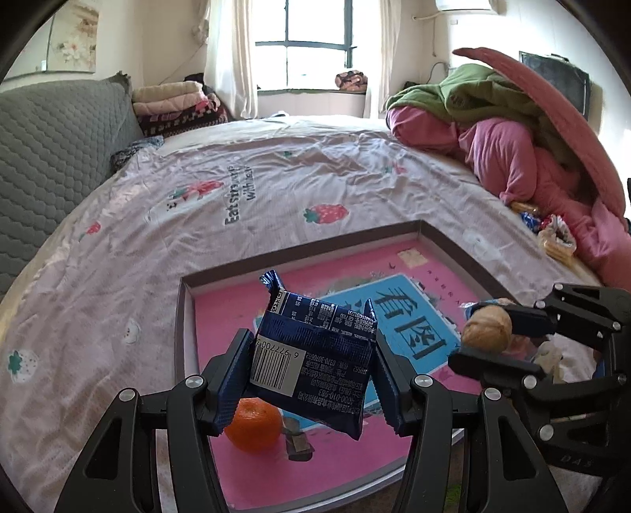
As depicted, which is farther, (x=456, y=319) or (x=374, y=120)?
(x=374, y=120)

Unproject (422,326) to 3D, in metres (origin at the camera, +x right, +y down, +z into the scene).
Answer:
(0.103, 0.052, 0.206)

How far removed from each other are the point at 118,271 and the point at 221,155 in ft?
1.580

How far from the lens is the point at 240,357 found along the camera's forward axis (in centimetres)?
9.3

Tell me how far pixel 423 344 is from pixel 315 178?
386mm

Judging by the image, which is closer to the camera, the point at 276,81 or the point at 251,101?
the point at 251,101

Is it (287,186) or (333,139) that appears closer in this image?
(287,186)

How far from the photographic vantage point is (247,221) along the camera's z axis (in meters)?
0.351

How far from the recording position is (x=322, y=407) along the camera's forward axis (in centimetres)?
9.0

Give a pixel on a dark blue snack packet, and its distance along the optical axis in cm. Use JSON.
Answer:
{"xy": [316, 363], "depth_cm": 9.6}

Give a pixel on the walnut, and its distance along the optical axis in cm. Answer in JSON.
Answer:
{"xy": [487, 330], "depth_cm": 9.7}

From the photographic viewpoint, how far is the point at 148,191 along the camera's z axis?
448 mm

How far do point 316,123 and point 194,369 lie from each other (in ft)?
4.054

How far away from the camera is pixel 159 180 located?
0.496 metres

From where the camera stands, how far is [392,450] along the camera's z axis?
0.127 meters

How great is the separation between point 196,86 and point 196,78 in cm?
83.7

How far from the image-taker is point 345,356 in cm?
9.6

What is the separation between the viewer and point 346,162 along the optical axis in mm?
539

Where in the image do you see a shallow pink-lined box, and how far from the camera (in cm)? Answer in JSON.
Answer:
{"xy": [434, 233], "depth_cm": 28.1}

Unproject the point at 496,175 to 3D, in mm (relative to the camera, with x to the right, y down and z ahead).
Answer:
(496, -257, 477)
